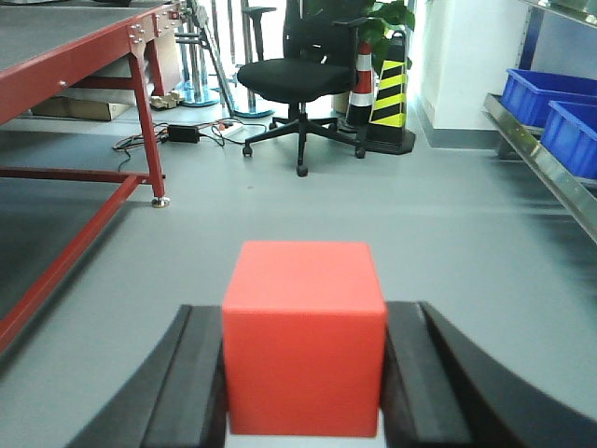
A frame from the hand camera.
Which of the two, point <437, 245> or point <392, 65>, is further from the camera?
point <392, 65>
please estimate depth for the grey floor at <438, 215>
6.6 feet
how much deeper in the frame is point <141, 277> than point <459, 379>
5.2 feet
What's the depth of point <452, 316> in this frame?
4.9 feet
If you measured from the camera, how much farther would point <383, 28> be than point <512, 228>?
2.4 feet
